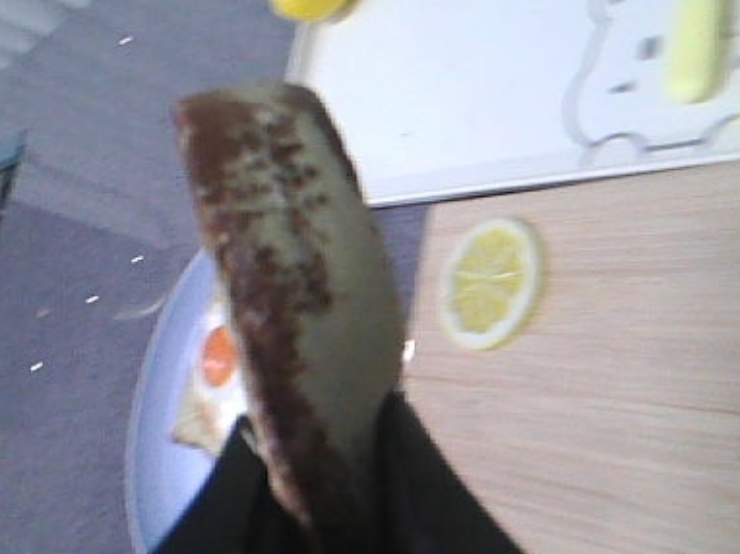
| point (551,76) vs point (10,372) farther | point (10,372) |
| distance camera to point (330,427) (centimeters) | 10 |
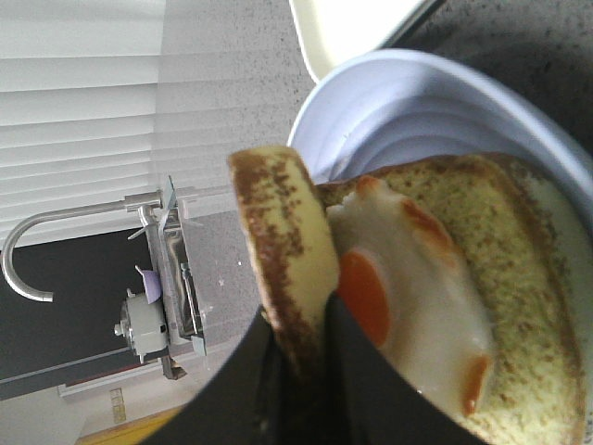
| point (43,358) vs point (364,75) farther | point (43,358) |
| distance camera to point (472,55) (centimeters) | 16 |
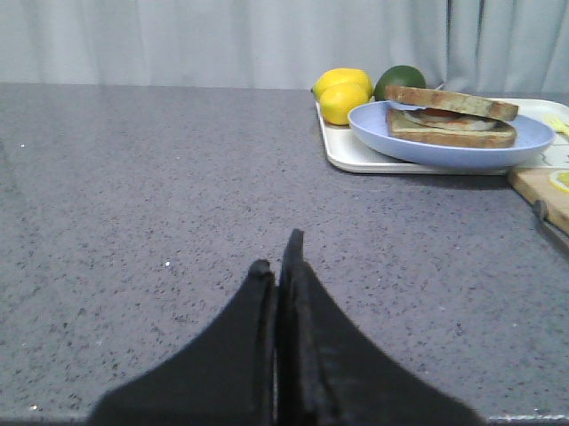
| point (238,159) vs point (49,19) farther | point (49,19) |
| distance camera to point (97,224) (centimeters) | 37 |
